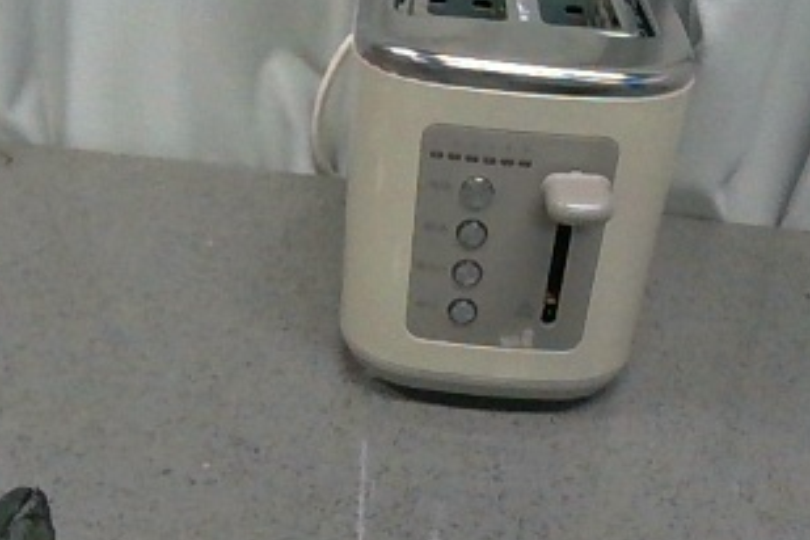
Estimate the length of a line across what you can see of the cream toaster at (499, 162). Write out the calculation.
True span: about 14.3 cm
Opposite edges: (348, 151), (669, 175)
Span in the image = sqrt((669 - 348)^2 + (175 - 151)^2) = 322 px
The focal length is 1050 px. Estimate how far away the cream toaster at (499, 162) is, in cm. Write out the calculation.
Distance = focal length * true span / span in the image = 1050 * 14.3 / 322 = 46.6 cm
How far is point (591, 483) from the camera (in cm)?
49.1
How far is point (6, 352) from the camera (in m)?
0.554
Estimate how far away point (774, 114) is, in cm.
67.9
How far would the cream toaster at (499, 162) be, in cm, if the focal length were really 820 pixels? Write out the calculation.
Distance = focal length * true span / span in the image = 820 * 14.3 / 322 = 36.4 cm
